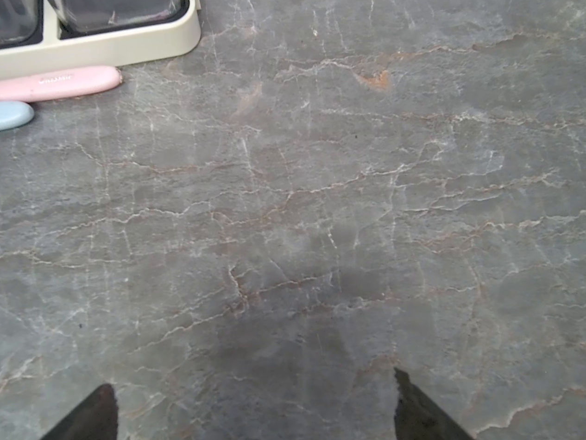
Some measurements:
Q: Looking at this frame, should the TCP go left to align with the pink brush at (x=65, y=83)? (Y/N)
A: Y.
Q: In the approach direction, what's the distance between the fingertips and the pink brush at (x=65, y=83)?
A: 4.8 inches.
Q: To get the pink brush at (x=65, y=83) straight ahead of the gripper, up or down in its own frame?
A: Up.
